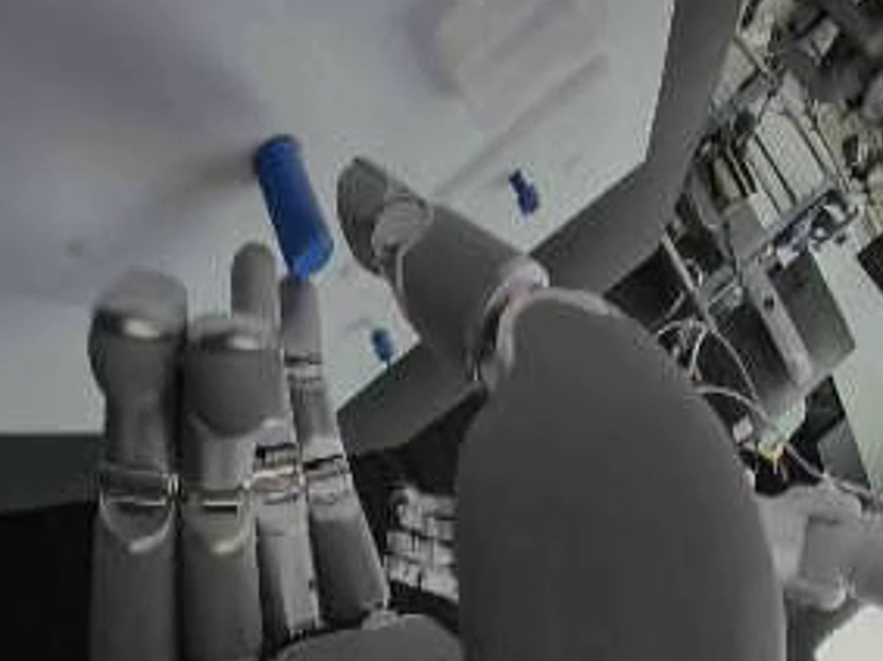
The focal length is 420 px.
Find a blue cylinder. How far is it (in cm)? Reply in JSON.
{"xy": [301, 232], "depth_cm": 12.2}
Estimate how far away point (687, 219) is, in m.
1.101
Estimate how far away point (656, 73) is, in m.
0.216
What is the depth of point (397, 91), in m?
0.152
